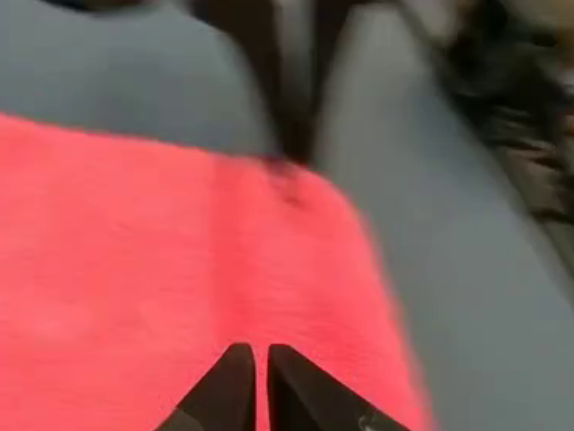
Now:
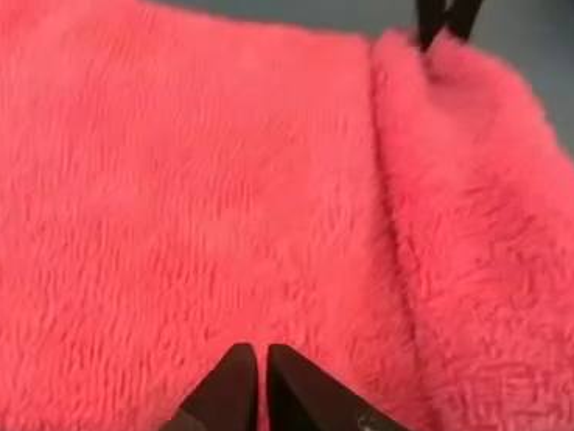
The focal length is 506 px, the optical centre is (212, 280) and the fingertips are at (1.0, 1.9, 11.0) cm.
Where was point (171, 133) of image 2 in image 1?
[49, 241]
